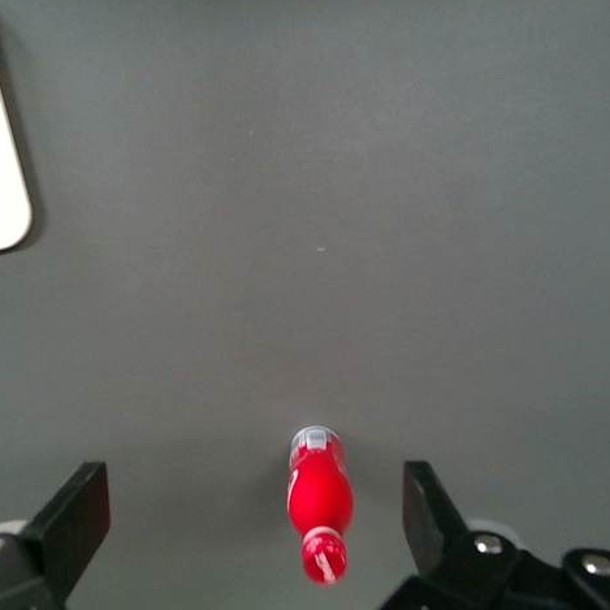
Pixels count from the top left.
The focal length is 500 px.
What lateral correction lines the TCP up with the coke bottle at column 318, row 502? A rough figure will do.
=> Right: 4 cm.
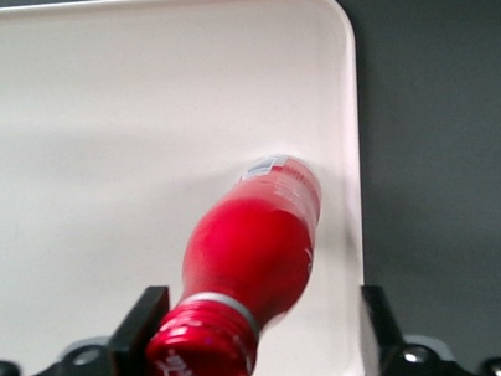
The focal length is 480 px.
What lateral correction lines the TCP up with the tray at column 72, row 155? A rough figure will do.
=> Left: 13 cm.
